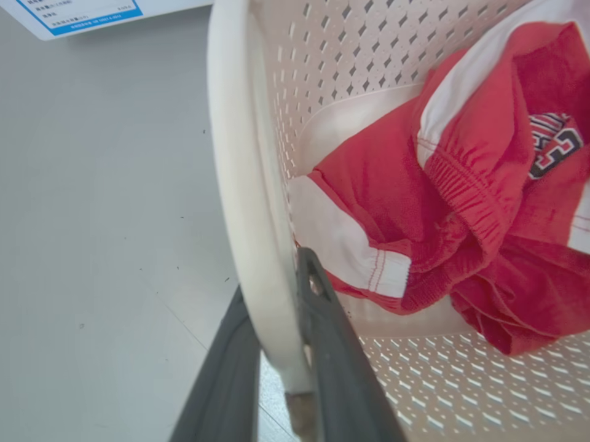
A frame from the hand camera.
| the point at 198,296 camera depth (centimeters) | 26.2 |
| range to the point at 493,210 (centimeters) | 14.9 |
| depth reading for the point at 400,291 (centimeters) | 16.0 |
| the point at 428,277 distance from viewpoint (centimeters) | 17.5 |
